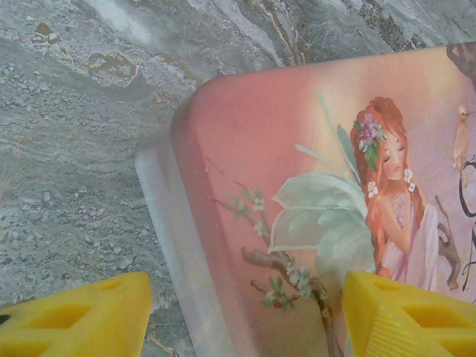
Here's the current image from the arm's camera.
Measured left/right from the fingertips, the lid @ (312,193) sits 0.02 metres to the right.
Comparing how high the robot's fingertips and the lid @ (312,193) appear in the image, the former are lower.
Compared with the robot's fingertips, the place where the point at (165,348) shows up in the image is lower.
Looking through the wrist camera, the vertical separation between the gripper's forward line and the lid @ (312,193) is 0.03 metres up.
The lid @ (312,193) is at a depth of 0.09 metres.
